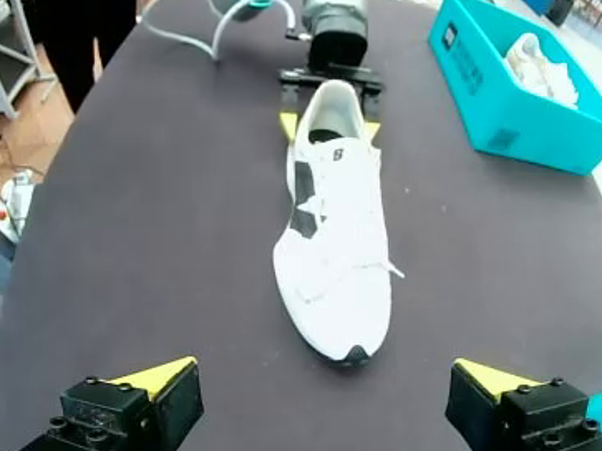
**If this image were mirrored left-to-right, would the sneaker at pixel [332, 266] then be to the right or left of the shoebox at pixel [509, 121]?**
right

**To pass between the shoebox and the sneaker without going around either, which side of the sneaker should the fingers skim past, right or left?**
right

